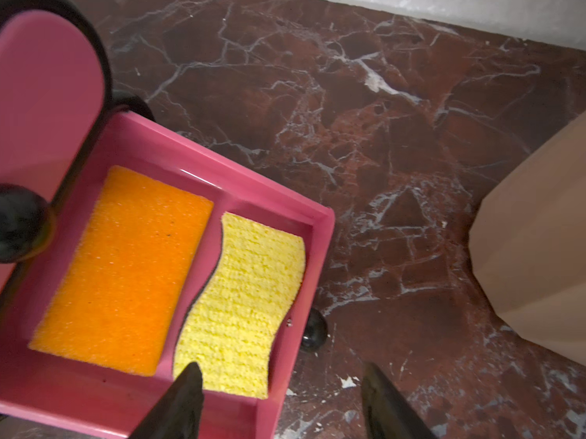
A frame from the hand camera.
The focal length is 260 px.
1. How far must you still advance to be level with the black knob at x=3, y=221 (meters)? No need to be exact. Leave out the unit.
0.03
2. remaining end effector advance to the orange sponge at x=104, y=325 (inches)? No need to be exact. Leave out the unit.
2
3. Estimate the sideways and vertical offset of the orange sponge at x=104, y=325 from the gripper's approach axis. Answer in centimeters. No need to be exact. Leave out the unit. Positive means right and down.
(-11, 4)
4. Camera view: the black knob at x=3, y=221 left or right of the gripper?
left
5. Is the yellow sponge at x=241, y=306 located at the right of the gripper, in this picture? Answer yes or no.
no
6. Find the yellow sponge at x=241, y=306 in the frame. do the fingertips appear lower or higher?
lower
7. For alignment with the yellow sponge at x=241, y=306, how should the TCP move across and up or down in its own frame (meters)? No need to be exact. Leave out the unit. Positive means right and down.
(-0.03, 0.04)
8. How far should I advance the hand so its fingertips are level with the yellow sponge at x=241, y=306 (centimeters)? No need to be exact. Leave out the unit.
8
